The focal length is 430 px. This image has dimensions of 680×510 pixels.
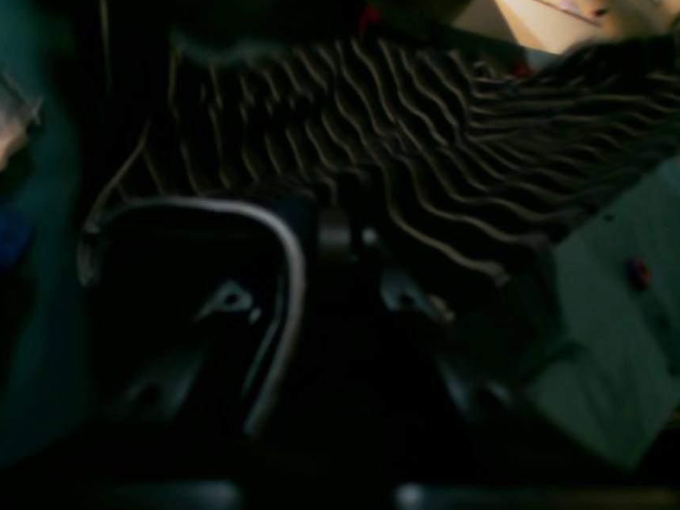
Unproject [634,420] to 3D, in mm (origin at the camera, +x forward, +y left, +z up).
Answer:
(567, -382, -215)

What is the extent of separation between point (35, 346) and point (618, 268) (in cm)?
75.2

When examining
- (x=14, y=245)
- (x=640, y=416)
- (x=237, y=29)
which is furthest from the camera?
(x=640, y=416)

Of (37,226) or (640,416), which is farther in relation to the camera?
(640,416)

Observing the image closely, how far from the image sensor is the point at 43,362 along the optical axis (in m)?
0.218

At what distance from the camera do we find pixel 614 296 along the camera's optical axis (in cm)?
64.6

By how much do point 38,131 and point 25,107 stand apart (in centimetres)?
1.6

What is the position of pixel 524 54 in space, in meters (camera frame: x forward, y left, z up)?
(0.700, -0.293, 0.318)

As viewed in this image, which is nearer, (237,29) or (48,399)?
(48,399)

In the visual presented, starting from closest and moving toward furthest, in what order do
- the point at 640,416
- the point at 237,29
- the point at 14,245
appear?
the point at 14,245 < the point at 237,29 < the point at 640,416

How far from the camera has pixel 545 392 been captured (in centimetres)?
47.6

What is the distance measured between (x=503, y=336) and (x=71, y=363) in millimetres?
398

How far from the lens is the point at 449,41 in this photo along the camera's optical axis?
0.573 metres

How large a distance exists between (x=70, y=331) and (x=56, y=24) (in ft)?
0.684

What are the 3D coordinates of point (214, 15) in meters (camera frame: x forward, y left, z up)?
(0.373, 0.108, 0.207)

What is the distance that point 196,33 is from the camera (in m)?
0.354

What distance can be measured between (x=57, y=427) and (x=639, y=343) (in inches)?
28.54

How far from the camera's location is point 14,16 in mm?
270

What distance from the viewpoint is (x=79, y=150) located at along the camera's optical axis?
0.870ft

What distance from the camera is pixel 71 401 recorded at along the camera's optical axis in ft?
0.719

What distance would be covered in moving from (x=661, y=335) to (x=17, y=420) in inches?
32.68

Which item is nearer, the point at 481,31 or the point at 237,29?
the point at 237,29

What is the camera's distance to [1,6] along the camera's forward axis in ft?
0.875
